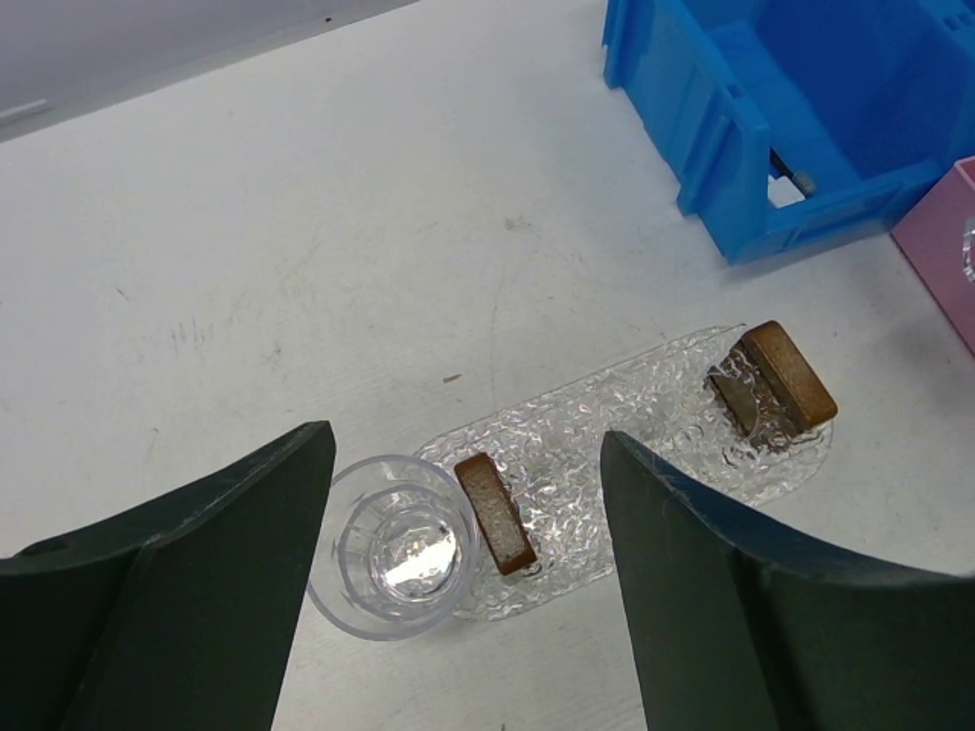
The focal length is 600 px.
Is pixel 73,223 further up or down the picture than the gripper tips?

up

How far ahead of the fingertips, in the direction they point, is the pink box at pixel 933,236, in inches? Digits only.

9.5

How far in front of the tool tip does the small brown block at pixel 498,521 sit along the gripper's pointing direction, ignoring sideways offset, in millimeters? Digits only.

44

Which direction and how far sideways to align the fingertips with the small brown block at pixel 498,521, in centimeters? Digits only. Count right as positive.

1.1

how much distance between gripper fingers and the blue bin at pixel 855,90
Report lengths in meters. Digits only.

0.440

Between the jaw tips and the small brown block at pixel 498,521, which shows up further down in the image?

the small brown block at pixel 498,521

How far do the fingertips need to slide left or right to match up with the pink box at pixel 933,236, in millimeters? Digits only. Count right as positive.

298

